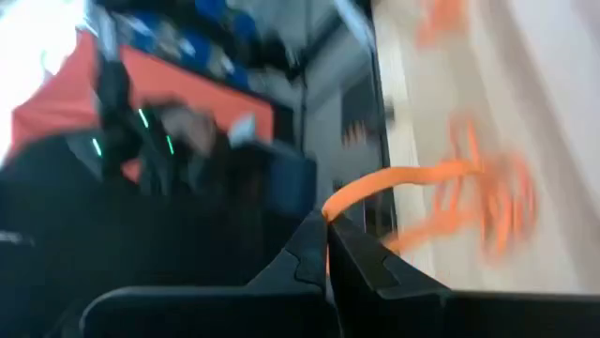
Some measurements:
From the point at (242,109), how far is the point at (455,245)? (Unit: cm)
About 226.8 cm apart.

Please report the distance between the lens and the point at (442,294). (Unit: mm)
38 mm or so.

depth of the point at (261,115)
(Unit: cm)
Roughly 248.8 cm.

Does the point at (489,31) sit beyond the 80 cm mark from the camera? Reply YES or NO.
NO

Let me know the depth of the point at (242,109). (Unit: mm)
Roughly 2412 mm.

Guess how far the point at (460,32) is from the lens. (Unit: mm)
Roughly 368 mm from the viewpoint.

